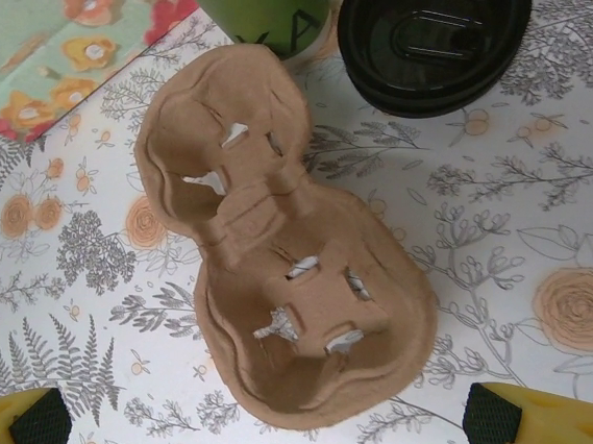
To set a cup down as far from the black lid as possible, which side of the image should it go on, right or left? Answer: Left.
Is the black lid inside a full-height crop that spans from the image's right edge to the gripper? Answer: Yes.
